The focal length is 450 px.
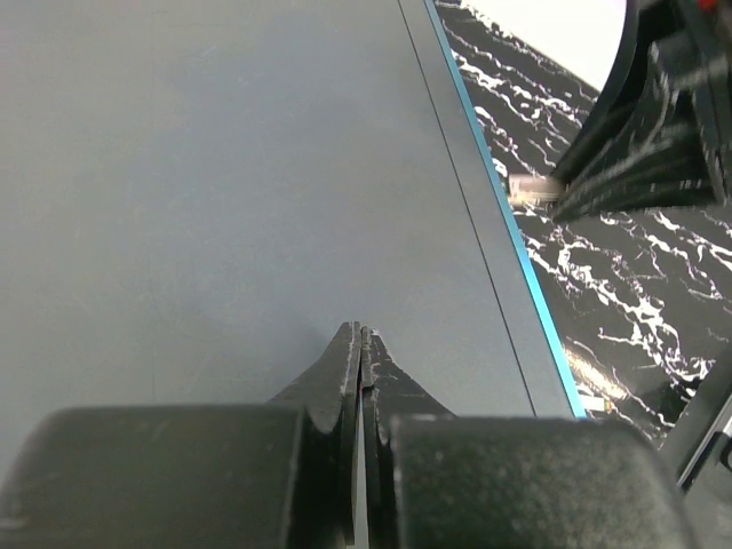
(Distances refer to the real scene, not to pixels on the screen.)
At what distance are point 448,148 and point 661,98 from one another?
9.6 cm

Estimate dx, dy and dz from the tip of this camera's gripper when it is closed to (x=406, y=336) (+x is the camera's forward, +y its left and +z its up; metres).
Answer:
(0.042, -0.019, -0.006)

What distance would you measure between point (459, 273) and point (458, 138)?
7.7 centimetres

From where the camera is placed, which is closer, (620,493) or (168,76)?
(620,493)

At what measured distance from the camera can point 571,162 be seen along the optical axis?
0.790ft

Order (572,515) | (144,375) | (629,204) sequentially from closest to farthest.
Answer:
1. (572,515)
2. (144,375)
3. (629,204)

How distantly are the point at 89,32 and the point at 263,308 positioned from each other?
0.212 m

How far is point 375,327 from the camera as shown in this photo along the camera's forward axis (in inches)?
7.60

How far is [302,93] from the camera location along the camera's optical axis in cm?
24.5

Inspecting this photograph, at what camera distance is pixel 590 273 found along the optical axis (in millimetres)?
554

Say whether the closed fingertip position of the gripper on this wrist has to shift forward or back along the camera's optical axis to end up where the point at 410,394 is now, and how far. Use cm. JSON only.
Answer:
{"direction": "back", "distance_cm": 6.0}

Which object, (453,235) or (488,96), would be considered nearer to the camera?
(453,235)

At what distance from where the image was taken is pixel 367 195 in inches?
8.62

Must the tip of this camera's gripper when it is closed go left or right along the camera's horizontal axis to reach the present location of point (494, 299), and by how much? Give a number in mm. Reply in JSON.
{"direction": "right", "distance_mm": 58}

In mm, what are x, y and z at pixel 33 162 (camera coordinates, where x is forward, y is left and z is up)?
(227, 172, 59)

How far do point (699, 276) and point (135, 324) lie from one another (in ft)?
2.082

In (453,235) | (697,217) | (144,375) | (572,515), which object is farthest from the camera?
(697,217)

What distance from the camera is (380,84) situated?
24.7cm

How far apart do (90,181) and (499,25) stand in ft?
2.203

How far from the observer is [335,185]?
0.726 feet

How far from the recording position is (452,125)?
236 mm

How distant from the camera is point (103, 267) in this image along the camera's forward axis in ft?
0.670

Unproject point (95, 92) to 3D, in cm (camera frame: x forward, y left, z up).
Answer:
(24.6, 15.2, 10.4)

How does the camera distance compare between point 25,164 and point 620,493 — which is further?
point 25,164

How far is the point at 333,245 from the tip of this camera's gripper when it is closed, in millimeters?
70

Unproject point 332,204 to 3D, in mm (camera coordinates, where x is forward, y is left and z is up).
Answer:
(217, 17, 36)

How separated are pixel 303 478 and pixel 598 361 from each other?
1.829ft
